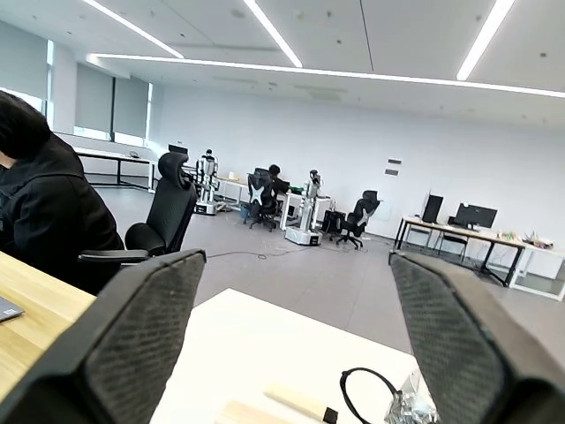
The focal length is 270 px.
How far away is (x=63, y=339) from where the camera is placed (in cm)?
5.1

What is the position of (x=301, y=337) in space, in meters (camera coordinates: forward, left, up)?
(0.671, -0.024, -0.261)

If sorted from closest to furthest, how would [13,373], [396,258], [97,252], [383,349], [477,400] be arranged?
1. [477,400]
2. [396,258]
3. [13,373]
4. [383,349]
5. [97,252]

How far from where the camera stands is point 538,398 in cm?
4.4

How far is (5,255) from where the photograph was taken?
77.0cm

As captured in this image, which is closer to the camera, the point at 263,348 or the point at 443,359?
the point at 443,359

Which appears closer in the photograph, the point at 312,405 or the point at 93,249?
the point at 312,405

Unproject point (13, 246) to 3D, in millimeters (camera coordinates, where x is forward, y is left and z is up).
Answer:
(872, 916, -40)

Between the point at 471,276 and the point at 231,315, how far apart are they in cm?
69.6

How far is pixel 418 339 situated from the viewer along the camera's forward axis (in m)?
0.076

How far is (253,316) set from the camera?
722 mm

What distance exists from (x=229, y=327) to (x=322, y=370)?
9.53 inches

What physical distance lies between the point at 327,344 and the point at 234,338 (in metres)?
0.233

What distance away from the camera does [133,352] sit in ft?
0.192

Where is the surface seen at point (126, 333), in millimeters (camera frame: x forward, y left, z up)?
(57, 35, -21)

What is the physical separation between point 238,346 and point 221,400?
0.142 metres

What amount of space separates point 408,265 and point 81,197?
113.2 centimetres

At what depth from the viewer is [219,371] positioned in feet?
1.679

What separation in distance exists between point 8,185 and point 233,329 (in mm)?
907

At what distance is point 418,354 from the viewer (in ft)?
0.252

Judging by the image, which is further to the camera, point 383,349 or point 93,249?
point 93,249

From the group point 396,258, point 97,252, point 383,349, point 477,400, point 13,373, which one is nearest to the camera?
point 477,400

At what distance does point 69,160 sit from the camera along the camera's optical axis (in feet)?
3.092
